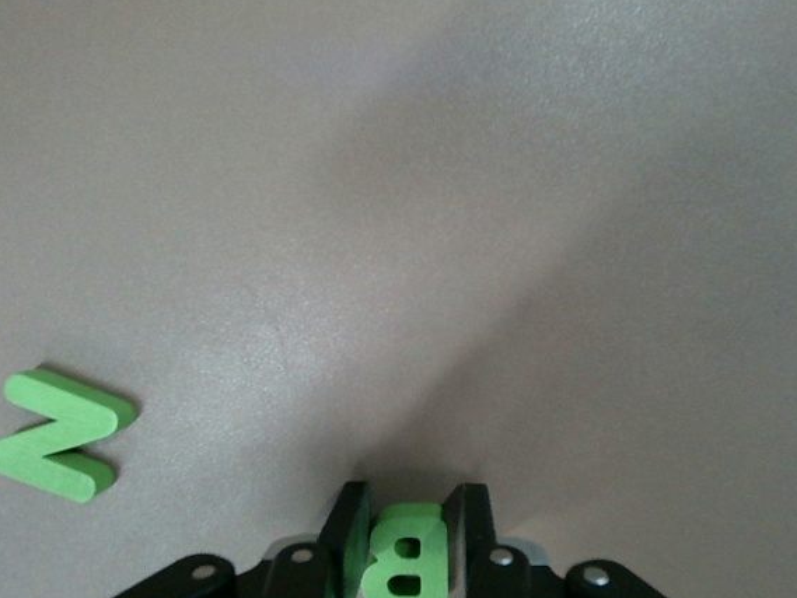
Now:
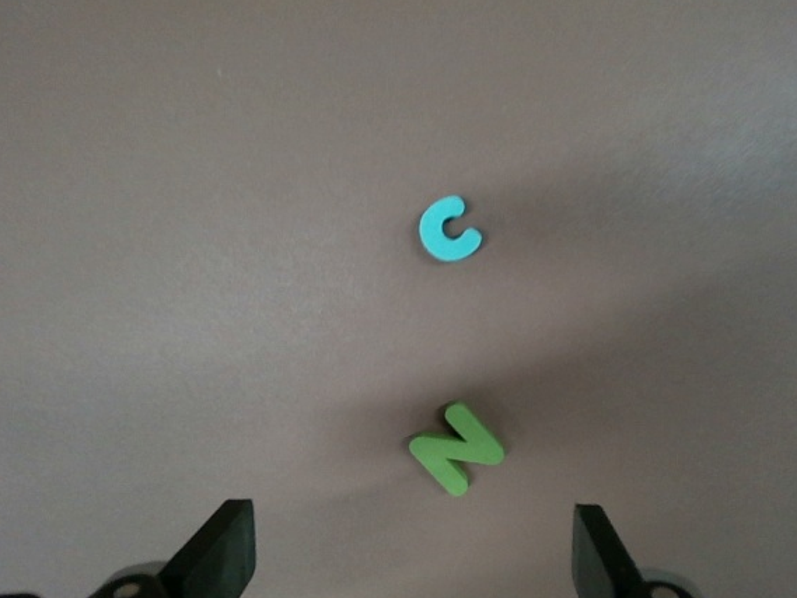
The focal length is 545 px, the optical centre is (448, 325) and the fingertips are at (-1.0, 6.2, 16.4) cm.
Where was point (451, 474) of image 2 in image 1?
[64, 475]
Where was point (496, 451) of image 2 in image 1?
[104, 415]
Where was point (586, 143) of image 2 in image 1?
out of view
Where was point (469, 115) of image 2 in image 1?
out of view
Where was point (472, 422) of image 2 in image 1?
[46, 390]
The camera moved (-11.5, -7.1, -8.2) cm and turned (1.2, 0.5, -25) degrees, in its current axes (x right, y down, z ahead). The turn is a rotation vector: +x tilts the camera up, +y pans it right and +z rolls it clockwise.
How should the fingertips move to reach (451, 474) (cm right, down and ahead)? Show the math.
Same point in image 1: (64, 475)
Lens distortion: small
With the camera's turn undone = (64, 475) rotated by (-1.2, -0.5, 25) degrees = (26, 308)
Shift in x = 26 - 451 = -425 px
Pixels from centre = 26 - 448 = -422 px
Depth = (focal length * move right - pixels from centre * move ahead) / shift = (545 * (-11.5) - (-422) * (-8.2)) / (-425) = (-6267.5 - 3460.4) / (-425) = -9727.9 / (-425) = 22.9 cm
Right of the camera = (x - centre x) * depth / focal length = (451 - 448) * 22.9 / 545 = 0.1 cm
Down from the camera = (y - centre y) * depth / focal length = (474 - 325) * 22.9 / 545 = 6.3 cm
From the fingertips = (right, down, depth) - fingertips = (0.1, 6.3, 22.9) - (-1.0, 6.2, 16.4) = (1.1, 0.1, 6.5) cm
If I closed now, would that point be between the fingertips? no
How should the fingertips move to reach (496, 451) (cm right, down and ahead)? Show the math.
Same point in image 1: (104, 415)
Lens distortion: small
With the camera's turn undone = (104, 415) rotated by (-1.2, -0.5, 25) degrees = (89, 271)
Shift in x = 89 - 496 = -407 px
Pixels from centre = 89 - 448 = -359 px
Depth = (focal length * move right - pixels from centre * move ahead) / shift = (545 * (-11.5) - (-359) * (-8.2)) / (-407) = (-6267.5 - 2943.8) / (-407) = -9211.3 / (-407) = 22.6 cm
Right of the camera = (x - centre x) * depth / focal length = (496 - 448) * 22.6 / 545 = 2.0 cm
Down from the camera = (y - centre y) * depth / focal length = (451 - 325) * 22.6 / 545 = 5.2 cm
From the fingertips = (right, down, depth) - fingertips = (2.0, 5.2, 22.6) - (-1.0, 6.2, 16.4) = (3.0, -1.0, 6.2) cm
If I closed now, would that point be between the fingertips? no
